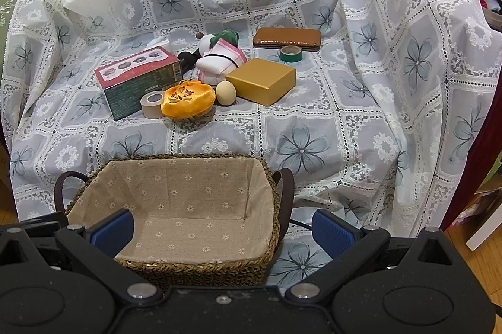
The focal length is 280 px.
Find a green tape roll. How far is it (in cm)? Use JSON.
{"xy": [289, 53], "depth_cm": 52.3}
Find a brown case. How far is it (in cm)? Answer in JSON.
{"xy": [306, 38], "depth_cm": 56.1}
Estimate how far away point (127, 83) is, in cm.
41.6
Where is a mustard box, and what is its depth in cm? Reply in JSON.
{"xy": [262, 82], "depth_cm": 41.4}
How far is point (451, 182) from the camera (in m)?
0.28
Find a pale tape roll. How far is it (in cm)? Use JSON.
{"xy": [151, 102], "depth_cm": 42.4}
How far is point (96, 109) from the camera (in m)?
0.46
